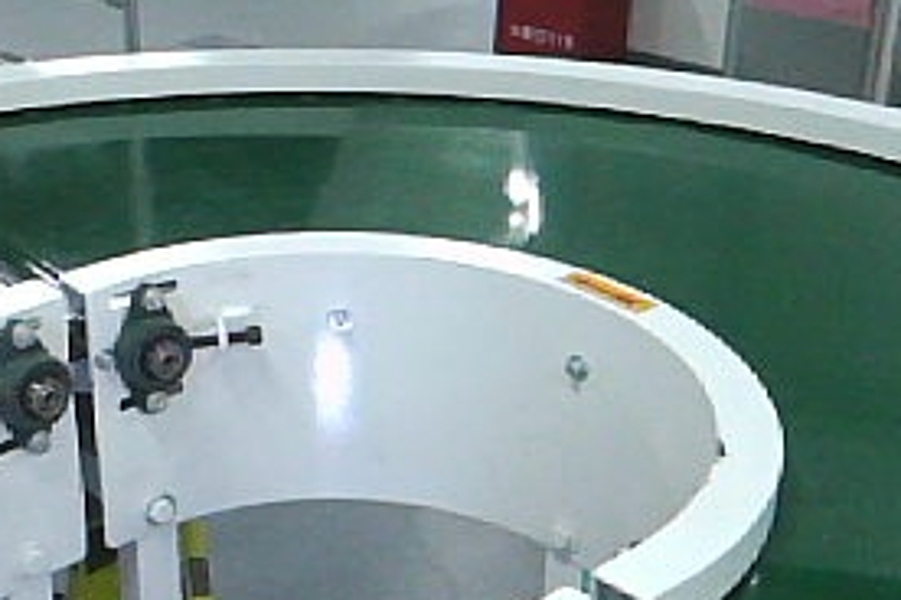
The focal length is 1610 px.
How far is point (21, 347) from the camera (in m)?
1.15
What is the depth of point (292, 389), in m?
1.31
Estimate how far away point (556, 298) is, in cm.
121.0
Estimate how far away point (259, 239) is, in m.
1.28
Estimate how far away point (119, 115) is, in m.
1.73
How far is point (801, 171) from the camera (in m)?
1.59
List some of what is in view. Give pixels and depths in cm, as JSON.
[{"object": "white inner conveyor ring", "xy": [337, 487], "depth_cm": 135.6}]
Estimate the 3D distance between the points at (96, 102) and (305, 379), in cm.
55.5
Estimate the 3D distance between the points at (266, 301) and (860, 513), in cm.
49.6
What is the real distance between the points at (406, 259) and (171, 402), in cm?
21.9
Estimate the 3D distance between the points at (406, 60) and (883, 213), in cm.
52.8
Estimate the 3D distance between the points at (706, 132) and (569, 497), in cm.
57.1
